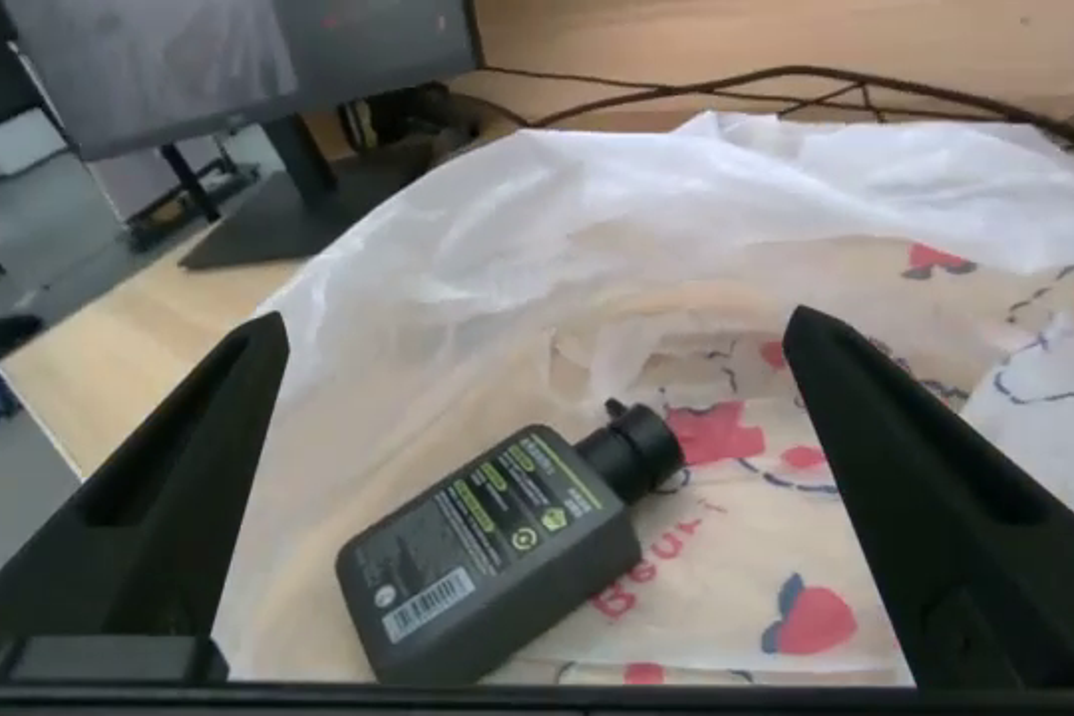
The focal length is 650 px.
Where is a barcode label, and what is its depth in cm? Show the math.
Position in the image: (452, 587)
Edges: (387, 632), (469, 577)
Size in pixels = sqrt((469 - 387)^2 + (632 - 577)^2) = 99 px
Real size ≈ 3.2 cm
Depth = focal length * real size / size in pixels = 650 * 3.2 / 99 = 21.0 cm
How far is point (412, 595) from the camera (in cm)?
21.8
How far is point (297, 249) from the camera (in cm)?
56.2
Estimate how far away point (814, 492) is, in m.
0.24
